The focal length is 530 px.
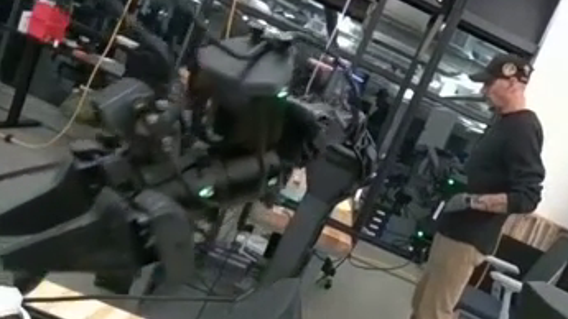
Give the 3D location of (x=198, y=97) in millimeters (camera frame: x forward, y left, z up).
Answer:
(390, 57, 42)

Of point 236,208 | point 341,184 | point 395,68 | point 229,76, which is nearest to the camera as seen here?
point 229,76

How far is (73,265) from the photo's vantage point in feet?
1.164

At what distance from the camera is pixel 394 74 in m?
4.684

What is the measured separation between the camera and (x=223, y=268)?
2835 mm

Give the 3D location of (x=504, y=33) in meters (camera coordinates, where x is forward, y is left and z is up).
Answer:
(4.575, -1.942, 1.113)

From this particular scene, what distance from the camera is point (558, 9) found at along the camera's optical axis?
4332mm

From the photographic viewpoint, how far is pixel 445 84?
15.444 ft

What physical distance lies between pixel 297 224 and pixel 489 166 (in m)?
1.852

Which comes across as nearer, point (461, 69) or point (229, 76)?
point (229, 76)

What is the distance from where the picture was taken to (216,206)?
409 millimetres

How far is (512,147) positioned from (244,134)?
2140 millimetres

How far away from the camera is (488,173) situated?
231.8 centimetres

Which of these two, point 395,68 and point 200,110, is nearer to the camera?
point 200,110

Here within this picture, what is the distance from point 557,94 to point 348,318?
264.3cm

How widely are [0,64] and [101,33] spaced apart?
121.1cm

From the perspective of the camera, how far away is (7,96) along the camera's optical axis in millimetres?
5205

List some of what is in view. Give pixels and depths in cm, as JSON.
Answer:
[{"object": "person", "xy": [473, 242], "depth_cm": 230.4}]
